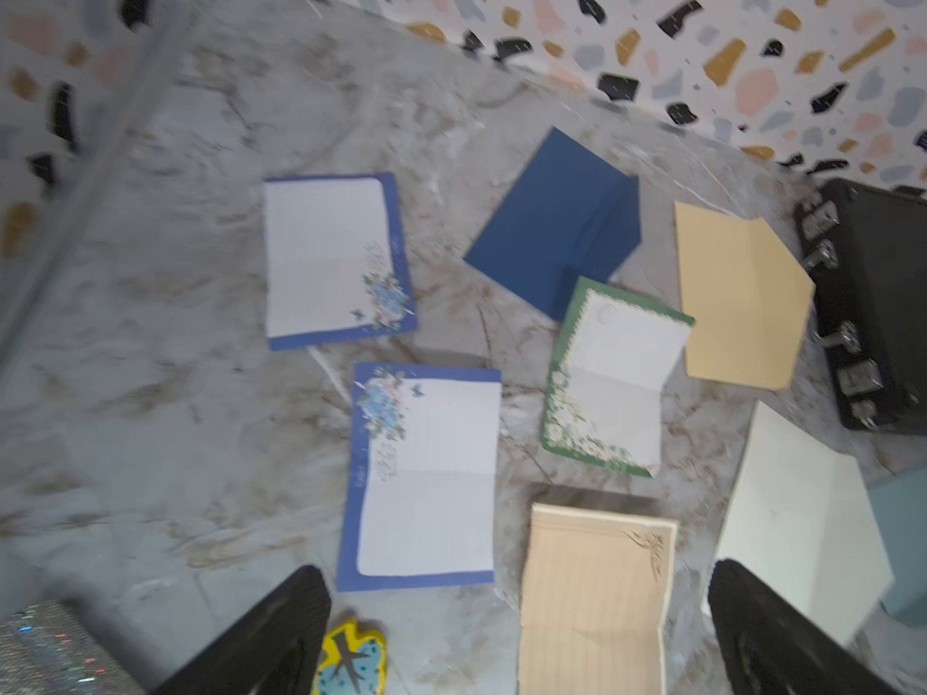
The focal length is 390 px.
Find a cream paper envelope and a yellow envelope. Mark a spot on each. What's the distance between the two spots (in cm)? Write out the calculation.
Cream paper envelope: at (597, 582), depth ≈ 34.1 cm
Yellow envelope: at (747, 288), depth ≈ 47.7 cm
Offset across the image ≈ 34.0 cm
Depth offset = 47.7 - 34.1 = 13.6 cm
Straight-line distance = √(offset across the image² + depth offset²) = √(34.0² + 13.6²) = 36.6 cm
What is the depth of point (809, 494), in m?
0.416
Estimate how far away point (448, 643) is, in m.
0.301
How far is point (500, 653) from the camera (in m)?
0.308
